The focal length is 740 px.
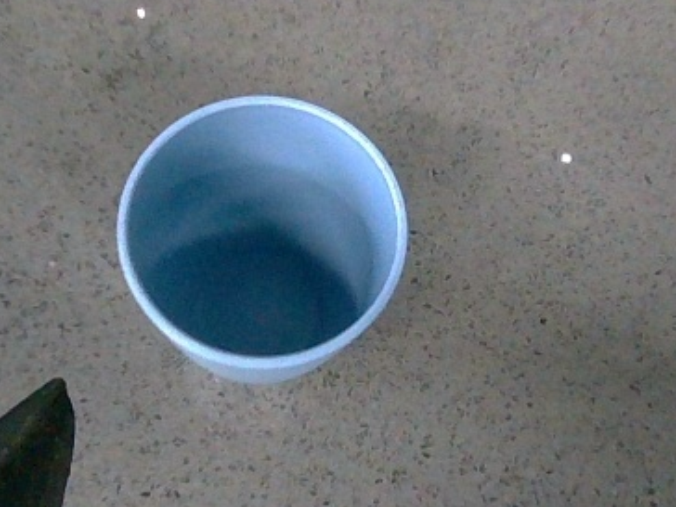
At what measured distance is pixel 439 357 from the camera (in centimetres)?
30.1

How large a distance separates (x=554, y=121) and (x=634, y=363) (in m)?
0.114

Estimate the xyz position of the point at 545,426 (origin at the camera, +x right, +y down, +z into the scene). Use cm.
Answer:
(8.2, 6.9, 29.7)

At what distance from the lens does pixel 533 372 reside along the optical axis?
0.304 metres

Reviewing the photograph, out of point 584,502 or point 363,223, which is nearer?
point 363,223

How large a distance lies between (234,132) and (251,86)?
0.119 metres

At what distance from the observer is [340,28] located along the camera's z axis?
1.148 ft

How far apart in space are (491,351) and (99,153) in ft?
0.602

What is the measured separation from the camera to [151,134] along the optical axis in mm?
318

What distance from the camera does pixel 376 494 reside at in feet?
0.918

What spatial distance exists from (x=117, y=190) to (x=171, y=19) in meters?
0.090

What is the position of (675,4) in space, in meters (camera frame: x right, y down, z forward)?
(0.171, -0.126, 0.381)

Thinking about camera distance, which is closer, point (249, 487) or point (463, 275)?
point (249, 487)

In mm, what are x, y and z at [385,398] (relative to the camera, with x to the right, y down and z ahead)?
(18, 57, 293)

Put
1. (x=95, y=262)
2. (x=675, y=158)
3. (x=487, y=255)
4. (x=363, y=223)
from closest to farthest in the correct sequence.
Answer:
(x=363, y=223), (x=95, y=262), (x=487, y=255), (x=675, y=158)

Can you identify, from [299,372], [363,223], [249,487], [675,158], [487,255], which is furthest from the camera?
[675,158]

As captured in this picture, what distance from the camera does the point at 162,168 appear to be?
8.21 inches

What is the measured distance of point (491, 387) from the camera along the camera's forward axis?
0.984 feet

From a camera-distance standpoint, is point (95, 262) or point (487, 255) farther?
point (487, 255)

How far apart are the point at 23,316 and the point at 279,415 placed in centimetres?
10.7

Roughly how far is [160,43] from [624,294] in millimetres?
233

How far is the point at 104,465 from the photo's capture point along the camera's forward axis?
10.65 inches

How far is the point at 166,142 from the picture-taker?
202 mm
